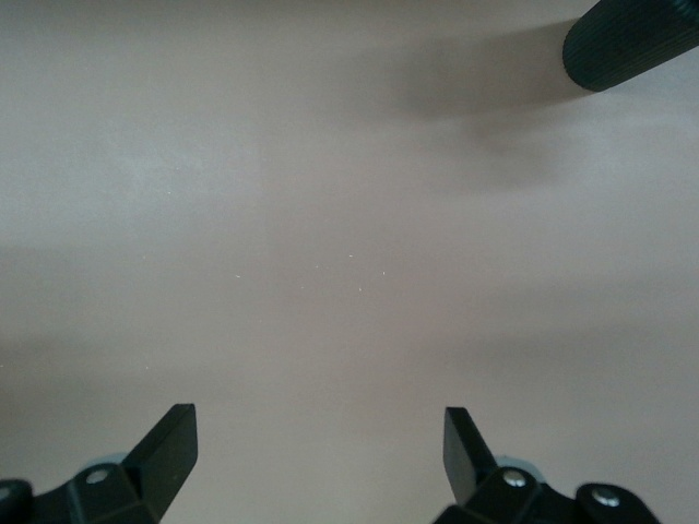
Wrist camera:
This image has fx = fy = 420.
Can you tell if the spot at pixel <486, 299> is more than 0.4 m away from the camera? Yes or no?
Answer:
yes
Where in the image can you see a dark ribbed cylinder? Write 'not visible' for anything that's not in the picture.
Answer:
<630, 45>
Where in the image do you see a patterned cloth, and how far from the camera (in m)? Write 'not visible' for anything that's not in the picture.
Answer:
not visible
